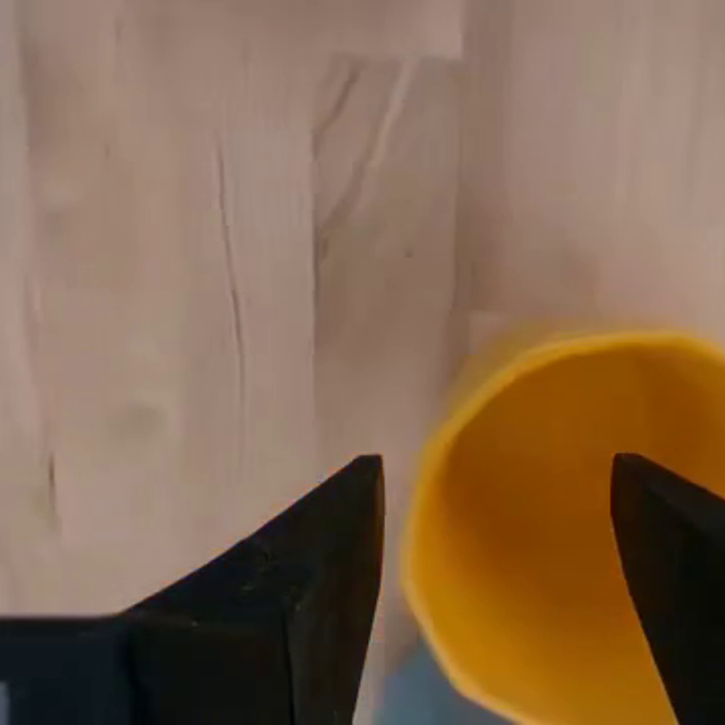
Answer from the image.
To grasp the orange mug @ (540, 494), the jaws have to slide right.
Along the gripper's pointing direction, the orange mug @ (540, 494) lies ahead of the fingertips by 10.0 centimeters.
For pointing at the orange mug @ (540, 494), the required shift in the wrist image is down.
